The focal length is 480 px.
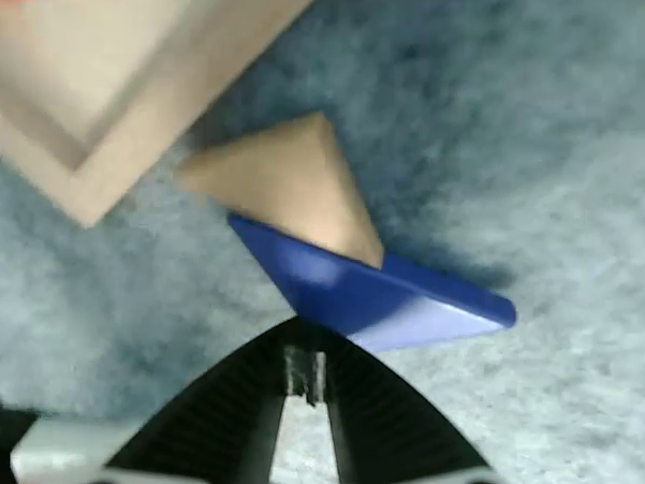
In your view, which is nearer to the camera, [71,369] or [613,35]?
[613,35]

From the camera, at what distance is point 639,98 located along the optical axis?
0.08 metres

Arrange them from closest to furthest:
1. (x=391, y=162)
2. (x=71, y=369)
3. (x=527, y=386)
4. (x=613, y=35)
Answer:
(x=613, y=35)
(x=391, y=162)
(x=527, y=386)
(x=71, y=369)

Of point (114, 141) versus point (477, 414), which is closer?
point (114, 141)

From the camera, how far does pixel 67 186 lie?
108 mm

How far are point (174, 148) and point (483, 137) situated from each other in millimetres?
64

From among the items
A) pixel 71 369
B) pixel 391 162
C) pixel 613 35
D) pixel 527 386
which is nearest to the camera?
pixel 613 35

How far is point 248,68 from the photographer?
92 mm

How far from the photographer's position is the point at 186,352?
146 millimetres

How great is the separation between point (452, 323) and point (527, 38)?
0.06 meters

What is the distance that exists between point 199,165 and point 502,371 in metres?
0.09

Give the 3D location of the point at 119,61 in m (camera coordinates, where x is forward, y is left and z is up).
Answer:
(0.092, 0.038, 0.034)

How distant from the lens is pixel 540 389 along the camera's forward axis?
0.12 metres

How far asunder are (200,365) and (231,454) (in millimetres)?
69

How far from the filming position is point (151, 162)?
0.10 m

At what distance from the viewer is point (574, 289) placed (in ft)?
0.34

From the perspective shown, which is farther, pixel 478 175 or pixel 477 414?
pixel 477 414

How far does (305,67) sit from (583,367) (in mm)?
97

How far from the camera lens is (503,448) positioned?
143 mm

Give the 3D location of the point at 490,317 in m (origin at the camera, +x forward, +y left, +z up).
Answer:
(0.102, -0.036, -0.016)

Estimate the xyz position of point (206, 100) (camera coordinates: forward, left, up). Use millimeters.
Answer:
(88, 21, 26)

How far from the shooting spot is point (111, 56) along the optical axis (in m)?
0.09

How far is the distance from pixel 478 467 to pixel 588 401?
0.06 metres
